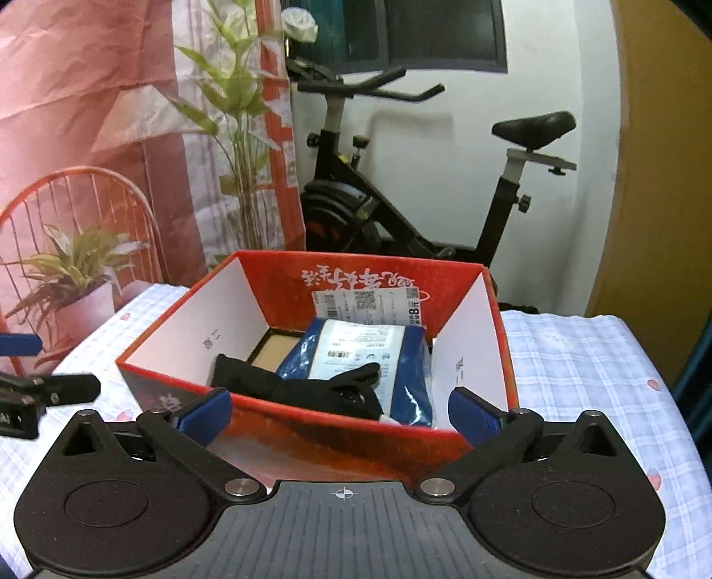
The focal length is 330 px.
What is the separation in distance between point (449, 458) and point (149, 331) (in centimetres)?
26.9

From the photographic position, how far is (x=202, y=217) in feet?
2.44

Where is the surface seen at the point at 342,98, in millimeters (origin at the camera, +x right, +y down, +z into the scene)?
(4, -670, 896)

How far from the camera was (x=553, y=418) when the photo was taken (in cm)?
29.9

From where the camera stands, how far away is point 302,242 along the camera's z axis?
109.3 cm

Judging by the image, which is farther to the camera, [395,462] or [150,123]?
[150,123]

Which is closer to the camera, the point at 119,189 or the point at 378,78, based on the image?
the point at 119,189

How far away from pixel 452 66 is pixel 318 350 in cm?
119.4

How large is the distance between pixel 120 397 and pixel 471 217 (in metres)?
1.20

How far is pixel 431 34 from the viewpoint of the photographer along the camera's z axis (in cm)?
94.2

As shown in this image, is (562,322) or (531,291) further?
(531,291)

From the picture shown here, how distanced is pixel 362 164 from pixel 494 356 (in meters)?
1.20

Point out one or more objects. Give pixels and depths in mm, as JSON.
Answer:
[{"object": "blue packet", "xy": [360, 356], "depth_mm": 340}, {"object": "box", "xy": [311, 440], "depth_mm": 198}]

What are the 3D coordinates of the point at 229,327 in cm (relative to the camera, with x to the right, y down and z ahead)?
(-13.4, 1.9, 38.3)

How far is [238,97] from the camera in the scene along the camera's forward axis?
0.70 m

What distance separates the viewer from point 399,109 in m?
1.08

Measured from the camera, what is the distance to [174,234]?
2.258 feet

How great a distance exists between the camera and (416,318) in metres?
0.39
